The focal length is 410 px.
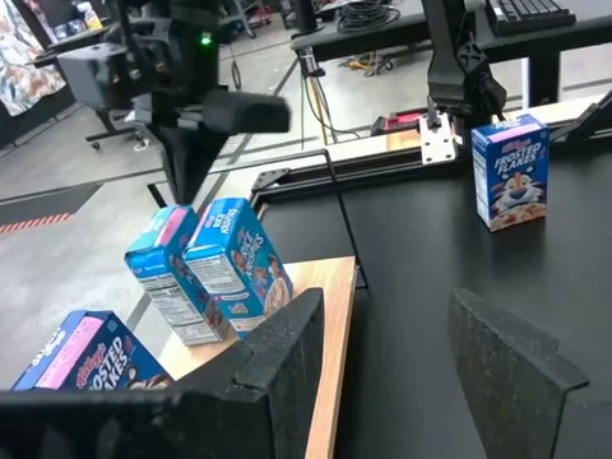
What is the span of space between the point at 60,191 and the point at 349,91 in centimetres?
255.3

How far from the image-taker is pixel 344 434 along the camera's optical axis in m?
0.35

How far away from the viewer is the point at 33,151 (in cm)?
488.5

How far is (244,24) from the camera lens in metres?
6.06

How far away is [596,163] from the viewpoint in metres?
0.52

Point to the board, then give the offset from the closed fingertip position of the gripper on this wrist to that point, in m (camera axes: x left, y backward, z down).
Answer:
[337, 283], offset (-0.013, -0.332, 0.038)

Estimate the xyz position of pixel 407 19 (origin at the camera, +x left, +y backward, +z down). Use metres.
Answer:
(-0.230, -0.913, -0.474)

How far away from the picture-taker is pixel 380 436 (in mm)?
338

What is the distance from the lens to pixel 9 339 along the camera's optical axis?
214.4cm

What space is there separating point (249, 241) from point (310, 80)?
2.959 ft

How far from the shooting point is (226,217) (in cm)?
36.7

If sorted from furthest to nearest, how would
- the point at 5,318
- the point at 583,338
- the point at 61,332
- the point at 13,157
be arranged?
the point at 13,157 > the point at 5,318 > the point at 583,338 > the point at 61,332

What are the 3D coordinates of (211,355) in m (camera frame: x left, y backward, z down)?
(0.091, -0.414, 0.123)

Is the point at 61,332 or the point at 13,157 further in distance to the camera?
the point at 13,157

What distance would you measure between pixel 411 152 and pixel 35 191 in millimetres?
3995

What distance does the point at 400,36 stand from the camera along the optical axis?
94.2cm

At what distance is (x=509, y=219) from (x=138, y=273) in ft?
1.33

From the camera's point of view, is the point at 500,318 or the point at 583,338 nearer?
the point at 500,318
